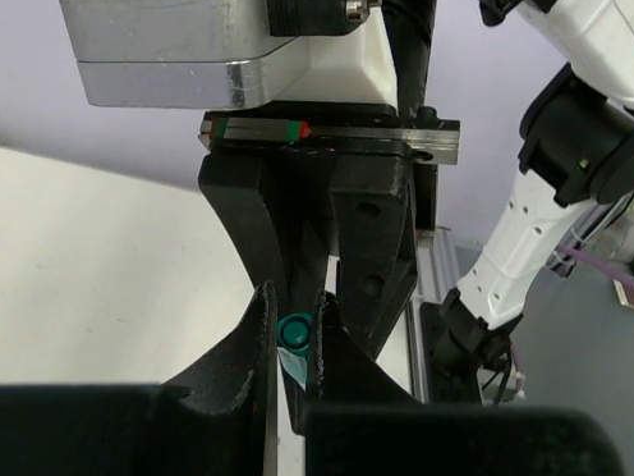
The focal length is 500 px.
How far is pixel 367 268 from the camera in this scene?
0.517 ft

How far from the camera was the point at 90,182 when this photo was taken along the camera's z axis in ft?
2.474

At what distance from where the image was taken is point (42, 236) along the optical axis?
662 millimetres

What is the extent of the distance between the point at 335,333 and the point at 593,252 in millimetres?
971

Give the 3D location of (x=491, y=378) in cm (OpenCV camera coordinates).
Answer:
(23.6, 18.9, 67.0)

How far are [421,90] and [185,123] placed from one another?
657 mm

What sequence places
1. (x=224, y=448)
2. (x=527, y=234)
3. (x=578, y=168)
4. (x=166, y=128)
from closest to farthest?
(x=224, y=448)
(x=578, y=168)
(x=527, y=234)
(x=166, y=128)

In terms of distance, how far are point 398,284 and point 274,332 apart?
99 millimetres

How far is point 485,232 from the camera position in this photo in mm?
897

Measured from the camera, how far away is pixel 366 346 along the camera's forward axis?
0.594ft

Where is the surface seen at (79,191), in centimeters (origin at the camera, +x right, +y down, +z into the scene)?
(-34.8, -6.8, 73.6)

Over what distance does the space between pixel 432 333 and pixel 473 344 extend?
110 millimetres

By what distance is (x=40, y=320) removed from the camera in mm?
575

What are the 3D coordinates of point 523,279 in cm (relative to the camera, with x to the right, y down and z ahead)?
(21.5, 4.3, 51.6)

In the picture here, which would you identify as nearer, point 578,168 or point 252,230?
point 252,230

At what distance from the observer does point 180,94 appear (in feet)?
0.310

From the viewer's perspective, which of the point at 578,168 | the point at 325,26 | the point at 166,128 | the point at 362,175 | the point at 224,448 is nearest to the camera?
the point at 224,448

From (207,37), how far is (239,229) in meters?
0.078

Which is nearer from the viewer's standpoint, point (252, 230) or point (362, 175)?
point (362, 175)

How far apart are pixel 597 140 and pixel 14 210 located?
2.283ft

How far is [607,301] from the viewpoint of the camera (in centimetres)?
86.4

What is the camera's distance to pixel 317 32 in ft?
0.298

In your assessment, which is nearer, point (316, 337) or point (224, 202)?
point (316, 337)
